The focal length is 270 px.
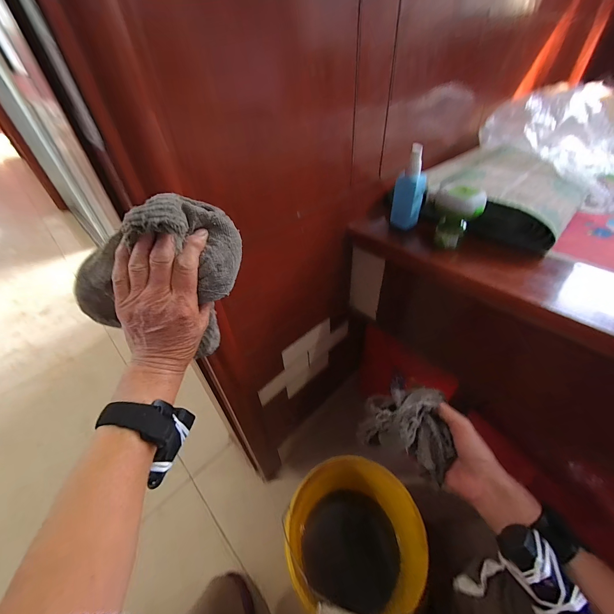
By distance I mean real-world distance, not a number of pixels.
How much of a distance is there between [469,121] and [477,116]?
19 millimetres

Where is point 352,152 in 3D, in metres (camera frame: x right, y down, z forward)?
(0.070, -0.236, 0.419)

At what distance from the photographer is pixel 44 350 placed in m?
1.138

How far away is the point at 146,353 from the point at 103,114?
204mm

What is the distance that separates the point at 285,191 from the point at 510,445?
0.669m

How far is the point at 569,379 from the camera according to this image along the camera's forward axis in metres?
0.392

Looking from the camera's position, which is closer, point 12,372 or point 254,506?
point 254,506

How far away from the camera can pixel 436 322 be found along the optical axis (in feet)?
1.995

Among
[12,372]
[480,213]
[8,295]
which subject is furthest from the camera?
[8,295]

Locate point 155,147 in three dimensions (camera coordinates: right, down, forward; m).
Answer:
(-0.133, -0.140, 0.241)

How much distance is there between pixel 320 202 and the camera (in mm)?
432

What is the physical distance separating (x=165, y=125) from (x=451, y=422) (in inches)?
17.33

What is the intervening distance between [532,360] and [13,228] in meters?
2.898

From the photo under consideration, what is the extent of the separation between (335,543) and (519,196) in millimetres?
1120

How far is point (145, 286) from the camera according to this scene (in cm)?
25.2

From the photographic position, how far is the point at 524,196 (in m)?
0.422

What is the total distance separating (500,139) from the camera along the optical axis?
1.982 feet

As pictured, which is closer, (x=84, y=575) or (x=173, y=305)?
(x=84, y=575)

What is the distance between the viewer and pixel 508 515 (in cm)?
29.6

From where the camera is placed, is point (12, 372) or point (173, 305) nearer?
point (173, 305)

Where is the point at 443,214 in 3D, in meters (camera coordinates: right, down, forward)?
(0.209, -0.141, 0.419)

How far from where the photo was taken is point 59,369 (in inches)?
42.26

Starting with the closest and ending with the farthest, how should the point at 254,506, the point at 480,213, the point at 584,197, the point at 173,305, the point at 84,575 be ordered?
the point at 84,575 → the point at 173,305 → the point at 480,213 → the point at 584,197 → the point at 254,506
